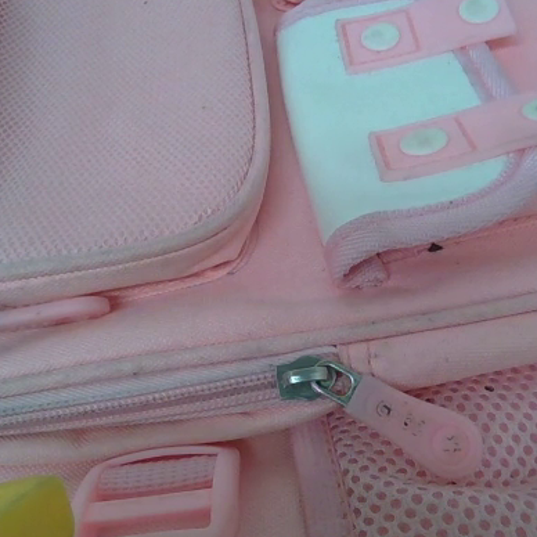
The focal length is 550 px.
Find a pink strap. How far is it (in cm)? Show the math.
Position in the image: (468, 15)
Edge pixels: (342, 49), (505, 4)
Size in pixels = √((505 − 342)² + (49 − 4)²) = 169 px
True size ≈ 5.6 cm
Depth = focal length × true size / size in pixels = 550 × 5.6 / 169 = 18.2 cm
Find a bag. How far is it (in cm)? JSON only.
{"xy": [100, 191], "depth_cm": 14.8}
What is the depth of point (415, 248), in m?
0.146
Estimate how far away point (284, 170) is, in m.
0.166
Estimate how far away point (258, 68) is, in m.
0.177
